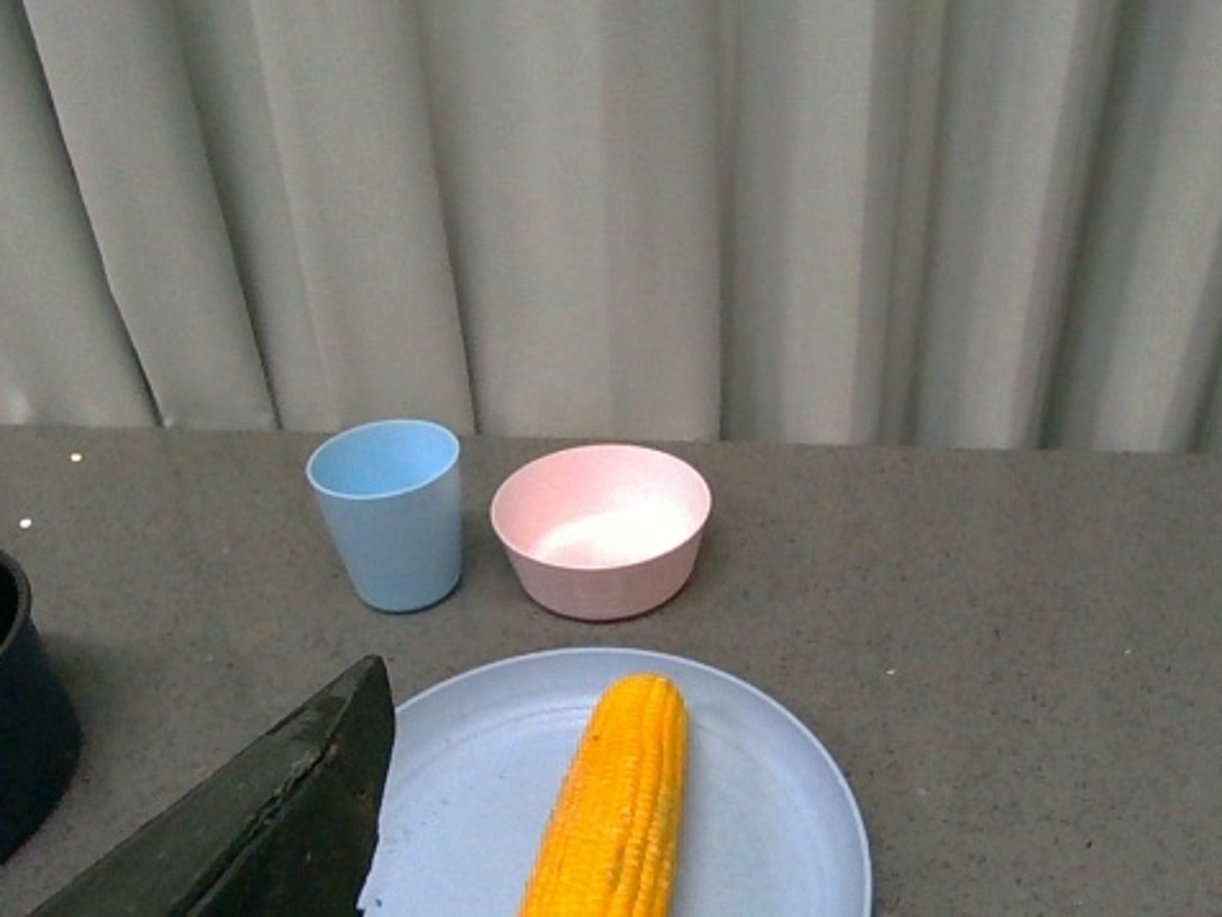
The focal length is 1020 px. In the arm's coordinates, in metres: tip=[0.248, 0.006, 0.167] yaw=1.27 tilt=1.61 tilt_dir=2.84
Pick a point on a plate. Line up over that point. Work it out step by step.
Plate: at (769, 902)
Spot straight below the gripper: below the picture
Error right in the picture ~ 0.008 m
Error up in the picture ~ 0.183 m
Picture right, in the arm's axes = (cos(yaw), sin(yaw)) = (cos(1.27), sin(1.27)) = (0.296, 0.955)
Picture up, in the arm's axes = (-sin(yaw), cos(yaw)) = (-0.955, 0.296)
Move = error right * picture right + error up * picture up = 0.008 * (0.296, 0.955) + 0.183 * (-0.955, 0.296) = (-0.172, 0.062) m
New position = tip + move = (0.248, 0.006) + (-0.172, 0.062) = (0.076, 0.068) m
Distance to move = sqrt((-0.172)**2 + 0.062**2) = 0.183 m
Already lined up (within 0.02 m)? 0.183 >= 0.02, so no
